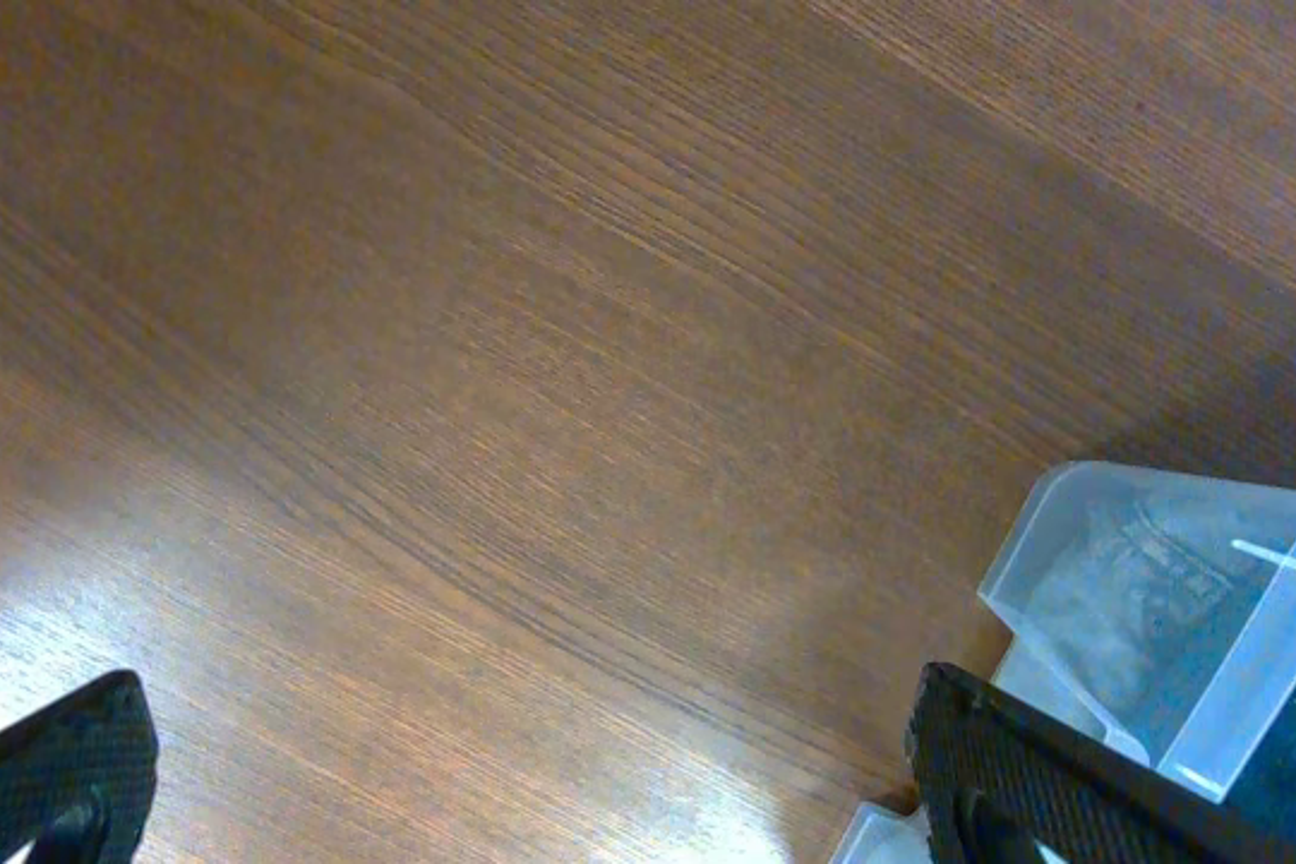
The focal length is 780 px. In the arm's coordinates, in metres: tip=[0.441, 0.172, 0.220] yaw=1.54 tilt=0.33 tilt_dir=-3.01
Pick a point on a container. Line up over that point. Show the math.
Container: pixel (1141, 589)
Going straight down, the gripper lands at: (567, 444)
Error right in the image ≈ 0.187 m
Error up in the image ≈ -0.033 m
Image right, in the arm's axes = (cos(yaw), sin(yaw)) = (cos(1.54), sin(1.54)) = (0.031, 1.000)
Image up, in the arm's axes = (-sin(yaw), cos(yaw)) = (-1.000, 0.031)
Move = error right * image right + error up * image up = 0.187 * (0.031, 1.000) + (-0.033) * (-1.000, 0.031) = (0.039, 0.186) m
Goal = tip + move = (0.441, 0.172) + (0.039, 0.186) = (0.480, 0.358) m
Length of the move = sqrt(0.039^2 + 0.186^2) = 0.190 m
Lined up to begin with (within 0.02 m)? 0.190 >= 0.02, so no
